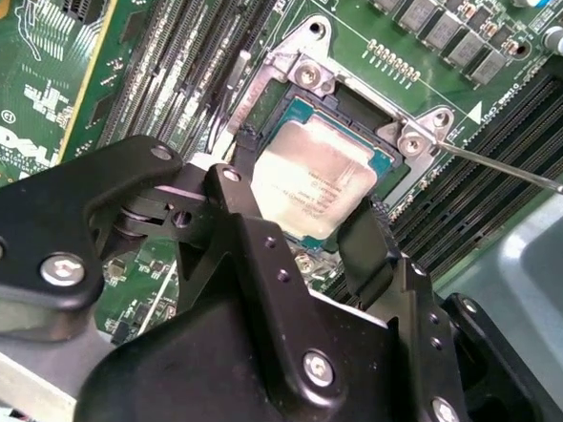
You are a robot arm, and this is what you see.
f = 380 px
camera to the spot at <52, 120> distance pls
About 143 mm.

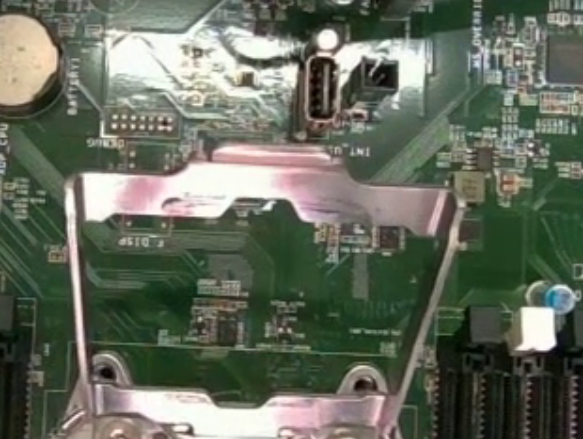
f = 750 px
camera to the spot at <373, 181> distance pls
About 170 mm.

